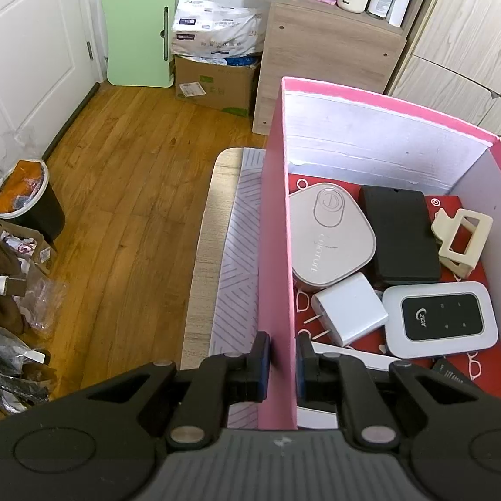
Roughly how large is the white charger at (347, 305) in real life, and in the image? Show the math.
True size ≈ 4.2 cm
Opposite edges: (335, 284), (364, 335)
Apparent size = √((364 − 335)² + (335 − 284)²) = 59 px
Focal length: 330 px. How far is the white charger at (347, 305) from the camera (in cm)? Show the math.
Depth = focal length × true size / apparent size = 330 × 4.2 / 59 = 23.5 cm
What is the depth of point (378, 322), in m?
0.225
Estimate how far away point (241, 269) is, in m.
0.250
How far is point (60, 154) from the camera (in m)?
1.110
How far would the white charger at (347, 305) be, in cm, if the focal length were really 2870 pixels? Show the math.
Depth = focal length × true size / apparent size = 2870 × 4.2 / 59 = 204.3 cm
